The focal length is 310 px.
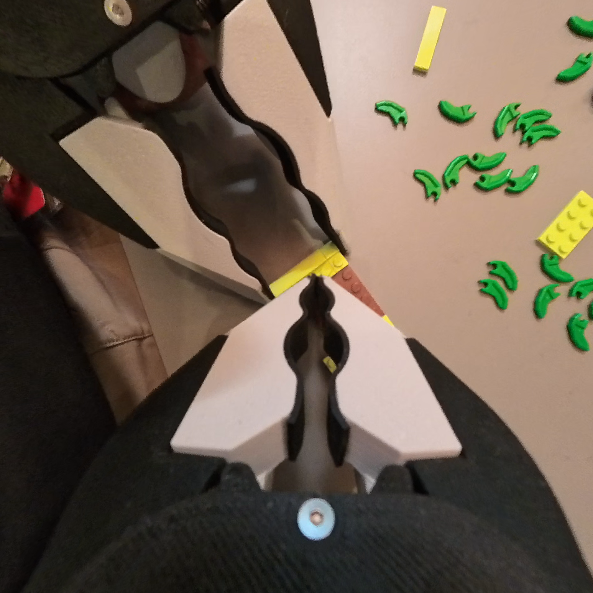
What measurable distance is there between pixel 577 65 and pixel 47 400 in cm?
31.0

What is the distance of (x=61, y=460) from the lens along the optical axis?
152 millimetres

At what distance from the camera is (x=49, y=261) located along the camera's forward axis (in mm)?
191

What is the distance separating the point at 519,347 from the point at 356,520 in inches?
5.87

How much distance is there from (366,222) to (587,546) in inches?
7.95

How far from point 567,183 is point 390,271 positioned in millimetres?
102

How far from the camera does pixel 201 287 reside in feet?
0.57

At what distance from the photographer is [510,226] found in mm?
155

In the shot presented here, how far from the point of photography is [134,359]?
19.7 cm

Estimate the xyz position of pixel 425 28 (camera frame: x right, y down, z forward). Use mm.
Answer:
(68, -139, 160)

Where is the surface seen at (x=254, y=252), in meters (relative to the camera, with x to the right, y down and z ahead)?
(-0.022, -0.023, 0.170)

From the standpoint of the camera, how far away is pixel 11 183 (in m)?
0.18

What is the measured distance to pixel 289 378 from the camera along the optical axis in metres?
0.08

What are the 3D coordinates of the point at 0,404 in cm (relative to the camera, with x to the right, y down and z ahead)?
(-12.5, 4.7, 14.0)

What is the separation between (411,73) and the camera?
163 mm

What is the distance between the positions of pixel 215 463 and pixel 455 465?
48mm

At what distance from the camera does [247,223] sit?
0.17 metres

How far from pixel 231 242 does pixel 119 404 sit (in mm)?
128
